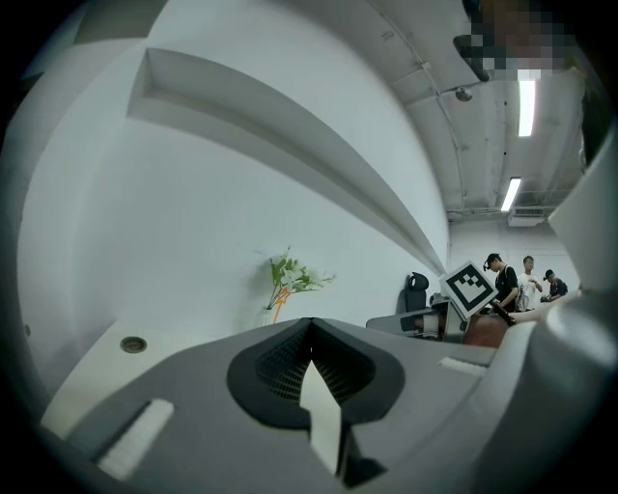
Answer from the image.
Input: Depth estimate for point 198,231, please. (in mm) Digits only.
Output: 335
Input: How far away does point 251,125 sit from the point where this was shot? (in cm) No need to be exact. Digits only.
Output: 40
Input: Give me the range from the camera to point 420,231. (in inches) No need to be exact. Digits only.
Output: 41
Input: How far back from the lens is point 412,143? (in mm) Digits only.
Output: 1088
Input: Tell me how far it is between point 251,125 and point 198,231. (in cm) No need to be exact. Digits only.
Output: 39
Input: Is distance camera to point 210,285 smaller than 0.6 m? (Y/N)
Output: Y
